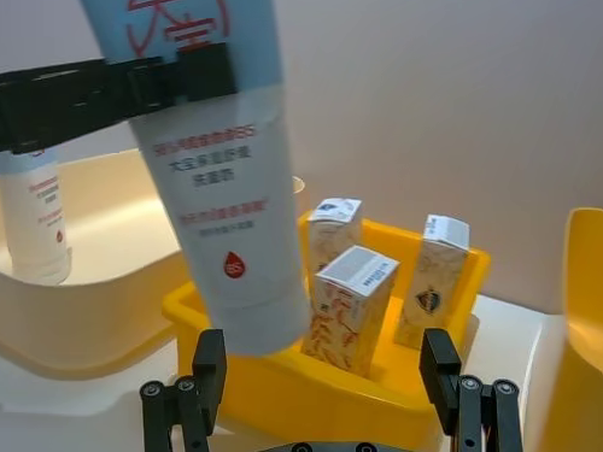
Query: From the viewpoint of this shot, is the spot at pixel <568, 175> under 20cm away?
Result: No.
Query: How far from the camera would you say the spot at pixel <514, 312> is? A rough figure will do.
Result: I'd say 48cm.
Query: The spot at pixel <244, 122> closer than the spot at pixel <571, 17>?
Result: Yes.
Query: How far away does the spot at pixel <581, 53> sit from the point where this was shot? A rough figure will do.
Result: Depth: 41cm.
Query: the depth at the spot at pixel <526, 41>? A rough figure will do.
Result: Roughly 43cm.
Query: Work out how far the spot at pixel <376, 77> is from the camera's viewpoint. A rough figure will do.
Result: Depth: 50cm.
